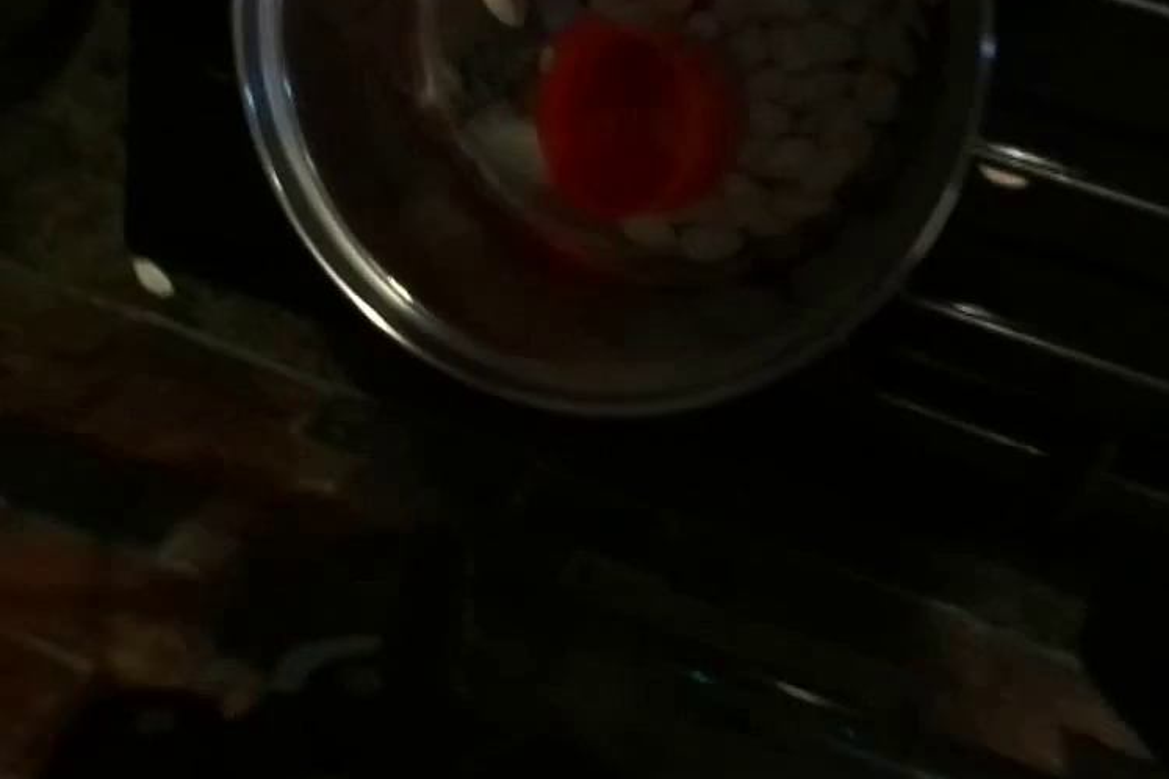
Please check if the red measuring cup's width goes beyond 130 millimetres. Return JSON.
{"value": false}
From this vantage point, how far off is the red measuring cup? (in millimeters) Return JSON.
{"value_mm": 325}
